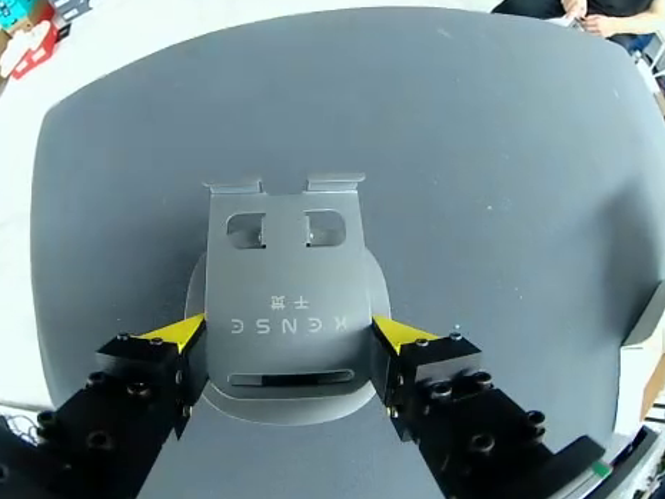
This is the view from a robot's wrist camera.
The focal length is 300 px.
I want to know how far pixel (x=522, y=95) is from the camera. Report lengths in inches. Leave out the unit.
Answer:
9.2
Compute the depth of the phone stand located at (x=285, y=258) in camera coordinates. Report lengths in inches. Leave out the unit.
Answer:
4.1
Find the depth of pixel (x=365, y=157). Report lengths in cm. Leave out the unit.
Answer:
20.0
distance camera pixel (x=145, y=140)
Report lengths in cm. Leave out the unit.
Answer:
18.2
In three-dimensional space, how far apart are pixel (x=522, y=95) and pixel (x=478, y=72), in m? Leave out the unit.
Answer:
0.057
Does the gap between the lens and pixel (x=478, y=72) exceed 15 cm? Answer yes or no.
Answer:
yes
